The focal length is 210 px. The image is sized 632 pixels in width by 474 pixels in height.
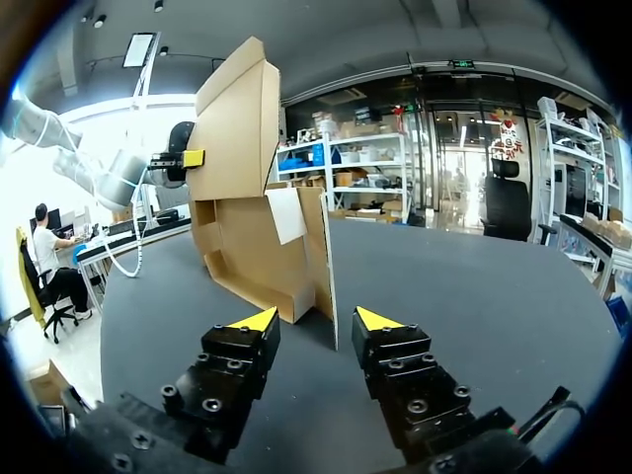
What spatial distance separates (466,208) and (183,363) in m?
4.71

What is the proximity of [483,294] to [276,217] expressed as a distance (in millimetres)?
269

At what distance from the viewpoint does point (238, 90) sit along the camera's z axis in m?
0.17

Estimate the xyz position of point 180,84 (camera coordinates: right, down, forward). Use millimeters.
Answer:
(-2128, -2355, 1999)

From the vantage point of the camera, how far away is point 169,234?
3.735ft

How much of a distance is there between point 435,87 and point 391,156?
6.929ft

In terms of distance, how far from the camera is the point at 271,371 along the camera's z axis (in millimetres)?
144

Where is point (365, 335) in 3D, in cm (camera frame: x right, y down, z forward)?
(2.1, 4.4, 8.4)

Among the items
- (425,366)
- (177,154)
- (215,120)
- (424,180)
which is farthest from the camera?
(424,180)

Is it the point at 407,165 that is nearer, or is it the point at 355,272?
the point at 355,272

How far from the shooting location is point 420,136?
2.24 metres

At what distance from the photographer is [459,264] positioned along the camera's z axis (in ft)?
0.97

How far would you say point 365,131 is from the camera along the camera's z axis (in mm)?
2405

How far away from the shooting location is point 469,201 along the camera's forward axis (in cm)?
348.4

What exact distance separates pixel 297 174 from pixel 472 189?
11.873 feet

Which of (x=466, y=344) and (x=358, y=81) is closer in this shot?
(x=466, y=344)

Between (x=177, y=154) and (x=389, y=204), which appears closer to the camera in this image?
(x=177, y=154)

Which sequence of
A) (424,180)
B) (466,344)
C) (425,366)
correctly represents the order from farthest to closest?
(424,180) > (466,344) > (425,366)

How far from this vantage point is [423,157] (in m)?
2.26

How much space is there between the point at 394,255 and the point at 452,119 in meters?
4.71

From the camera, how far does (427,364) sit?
6.2 centimetres

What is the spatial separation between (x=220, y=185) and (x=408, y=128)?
9.462 feet

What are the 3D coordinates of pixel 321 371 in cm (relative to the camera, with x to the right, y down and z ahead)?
(0.2, 10.9, 14.3)
